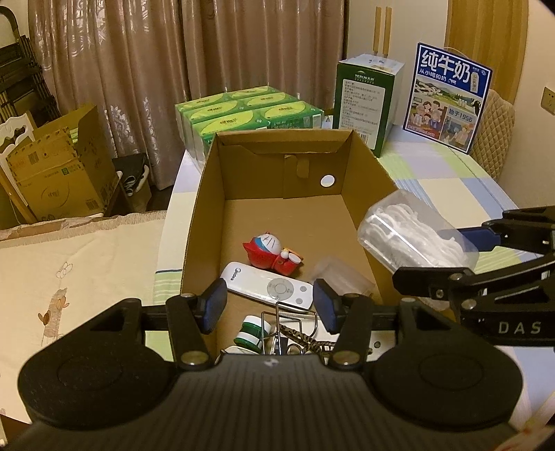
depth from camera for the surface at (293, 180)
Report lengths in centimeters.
42.1 cm
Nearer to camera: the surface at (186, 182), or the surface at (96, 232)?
the surface at (186, 182)
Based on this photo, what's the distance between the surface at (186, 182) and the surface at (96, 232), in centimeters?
53.4 cm
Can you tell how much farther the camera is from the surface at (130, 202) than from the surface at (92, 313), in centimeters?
70.8 cm
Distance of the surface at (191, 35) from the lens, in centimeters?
101.1 cm
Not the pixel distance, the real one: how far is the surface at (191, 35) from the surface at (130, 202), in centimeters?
93.6 cm
